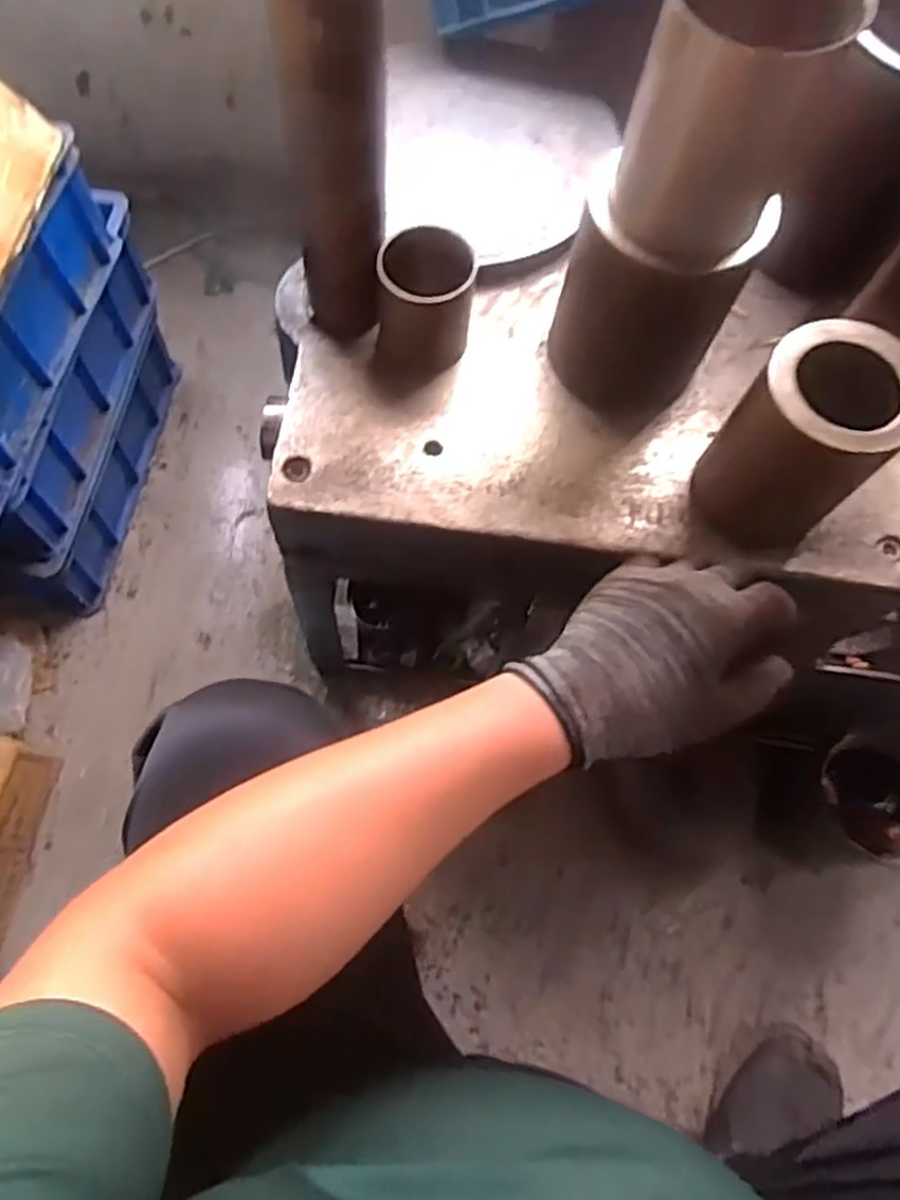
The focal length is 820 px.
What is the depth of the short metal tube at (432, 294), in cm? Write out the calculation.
Endpoints: (428, 225), (423, 381)
True size ≈ 11.5 cm
Size in the image = √((428 − 423)² + (381 − 225)²) = 156 px
Depth = focal length × true size / size in the image = 820 × 11.5 / 156 = 60.4 cm
